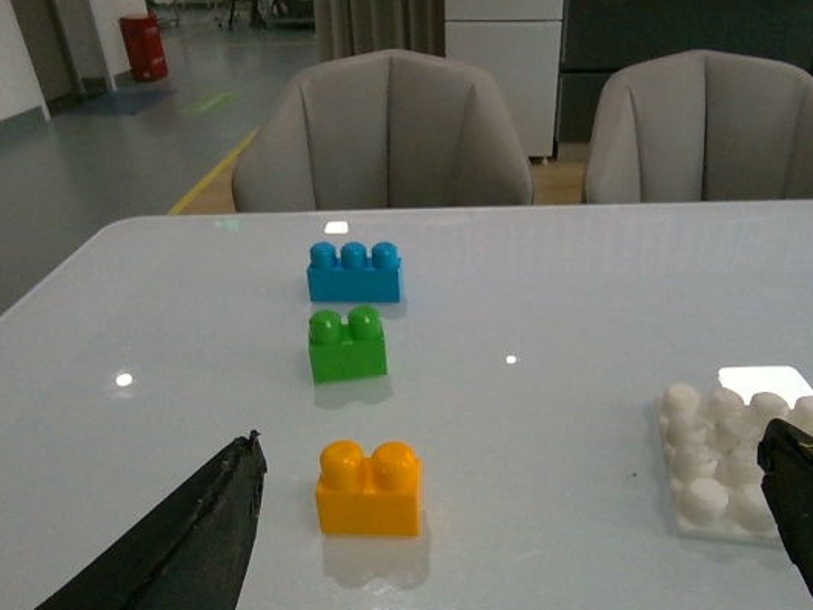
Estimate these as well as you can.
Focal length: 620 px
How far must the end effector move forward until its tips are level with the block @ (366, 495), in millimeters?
Along where the gripper points, the separation between its tips and the block @ (366, 495) is 183 millimeters.

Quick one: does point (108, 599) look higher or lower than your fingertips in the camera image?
In the camera image, point (108, 599) appears lower than the fingertips.

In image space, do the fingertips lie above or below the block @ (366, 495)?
In the photo, the fingertips are above the block @ (366, 495).

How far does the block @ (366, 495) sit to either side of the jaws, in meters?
Lining my fingers up with the block @ (366, 495) takes a sideways move of 0.052 meters left.

